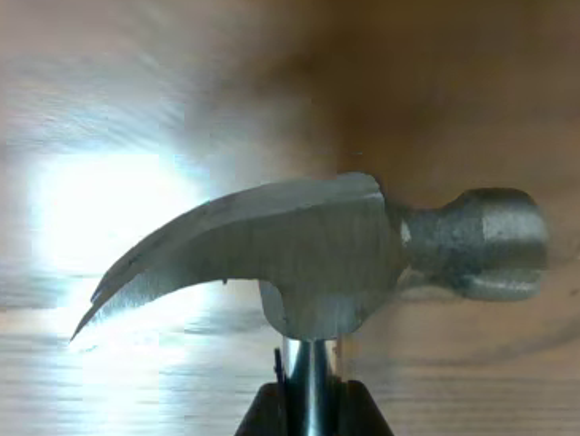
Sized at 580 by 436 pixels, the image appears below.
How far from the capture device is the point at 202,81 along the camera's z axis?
0.100 m

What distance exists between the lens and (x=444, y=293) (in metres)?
0.119

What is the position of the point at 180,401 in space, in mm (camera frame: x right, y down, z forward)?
(-29, 50, 138)

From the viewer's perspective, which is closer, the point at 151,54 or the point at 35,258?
the point at 151,54

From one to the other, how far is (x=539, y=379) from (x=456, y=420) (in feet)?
0.082

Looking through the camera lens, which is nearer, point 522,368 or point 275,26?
point 275,26

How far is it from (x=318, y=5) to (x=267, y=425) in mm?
71

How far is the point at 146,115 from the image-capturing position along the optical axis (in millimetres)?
103

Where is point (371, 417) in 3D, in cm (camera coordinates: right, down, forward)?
(1.2, 3.0, 7.7)

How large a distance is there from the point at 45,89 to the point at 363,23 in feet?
0.203

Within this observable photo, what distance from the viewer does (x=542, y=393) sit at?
133mm

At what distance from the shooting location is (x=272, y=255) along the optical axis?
6.7 centimetres

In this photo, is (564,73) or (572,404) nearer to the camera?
(564,73)

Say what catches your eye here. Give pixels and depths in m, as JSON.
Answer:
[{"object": "hammer", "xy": [315, 249], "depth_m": 0.067}]

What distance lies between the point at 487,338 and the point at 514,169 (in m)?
0.045

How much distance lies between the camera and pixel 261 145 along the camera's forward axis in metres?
0.105

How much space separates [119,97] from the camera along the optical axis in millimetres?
102

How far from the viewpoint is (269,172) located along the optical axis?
0.108 meters
